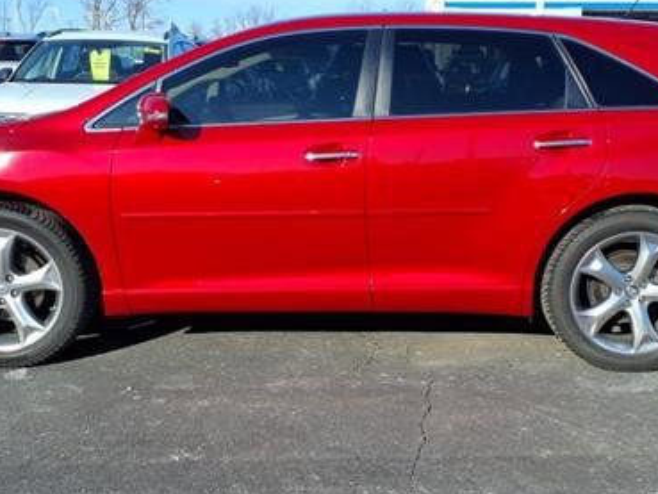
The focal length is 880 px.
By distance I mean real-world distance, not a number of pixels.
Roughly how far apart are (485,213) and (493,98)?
22.2 inches

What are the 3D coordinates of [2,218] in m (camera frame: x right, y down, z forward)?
(-1.59, -0.14, 4.37)

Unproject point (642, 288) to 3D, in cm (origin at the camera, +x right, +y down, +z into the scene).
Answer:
(152, 20, 422)

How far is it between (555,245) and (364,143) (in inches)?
41.7

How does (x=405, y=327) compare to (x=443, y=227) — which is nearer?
(x=443, y=227)

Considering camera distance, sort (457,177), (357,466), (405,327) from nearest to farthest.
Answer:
(357,466)
(457,177)
(405,327)

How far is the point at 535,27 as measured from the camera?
4328 millimetres

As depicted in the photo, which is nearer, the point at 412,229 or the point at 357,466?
the point at 357,466

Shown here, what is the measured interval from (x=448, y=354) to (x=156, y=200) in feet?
5.52

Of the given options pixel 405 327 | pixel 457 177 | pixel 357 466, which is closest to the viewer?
pixel 357 466

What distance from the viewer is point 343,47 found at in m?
4.36

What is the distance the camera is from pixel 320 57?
4.36 meters

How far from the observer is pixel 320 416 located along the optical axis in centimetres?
391

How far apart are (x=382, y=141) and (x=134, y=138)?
120 centimetres

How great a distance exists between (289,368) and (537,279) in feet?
4.31

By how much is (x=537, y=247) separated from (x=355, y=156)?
3.22ft

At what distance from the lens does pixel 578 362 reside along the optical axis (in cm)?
444

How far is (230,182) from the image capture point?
4.20 metres

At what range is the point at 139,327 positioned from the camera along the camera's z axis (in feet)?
16.9

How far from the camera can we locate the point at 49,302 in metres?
4.61

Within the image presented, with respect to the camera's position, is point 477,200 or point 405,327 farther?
point 405,327

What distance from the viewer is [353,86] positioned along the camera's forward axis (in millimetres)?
4282

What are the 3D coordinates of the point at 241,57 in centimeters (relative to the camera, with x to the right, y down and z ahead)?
(-44, -95, 440)
